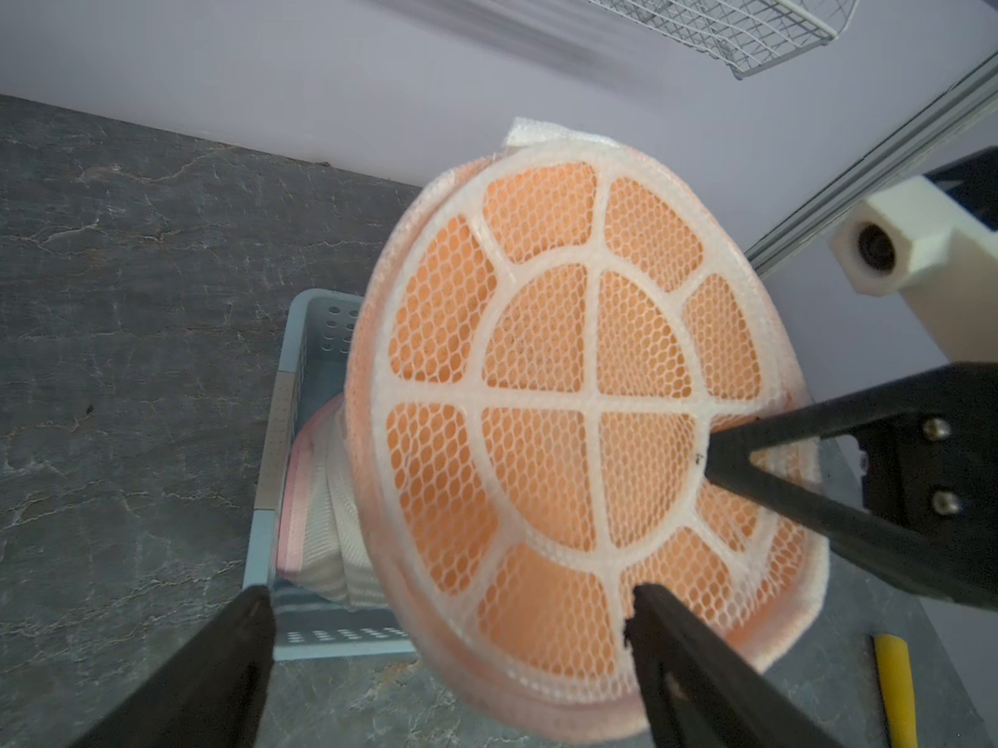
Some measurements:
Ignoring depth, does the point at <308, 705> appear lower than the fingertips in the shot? yes
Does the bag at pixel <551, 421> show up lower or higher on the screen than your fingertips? higher
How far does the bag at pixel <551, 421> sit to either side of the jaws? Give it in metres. 0.032 m right
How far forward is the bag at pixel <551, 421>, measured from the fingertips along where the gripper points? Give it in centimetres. 4.8 cm
